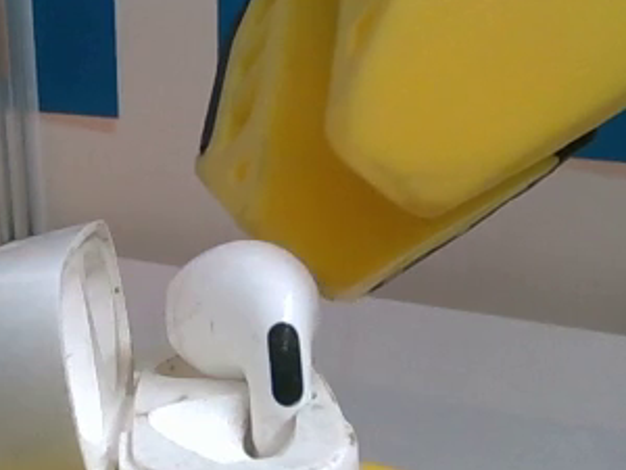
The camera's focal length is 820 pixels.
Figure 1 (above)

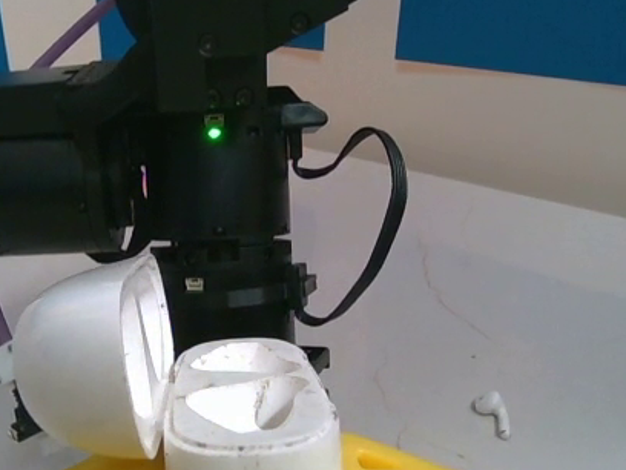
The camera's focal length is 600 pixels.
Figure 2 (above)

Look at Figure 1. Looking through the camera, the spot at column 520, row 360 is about 629 mm away.
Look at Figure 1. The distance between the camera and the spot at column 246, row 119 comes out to 120 mm.
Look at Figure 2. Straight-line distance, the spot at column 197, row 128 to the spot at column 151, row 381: 153 mm.
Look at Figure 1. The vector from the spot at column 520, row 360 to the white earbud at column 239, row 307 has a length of 583 mm.
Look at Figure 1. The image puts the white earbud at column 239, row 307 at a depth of 75 mm.
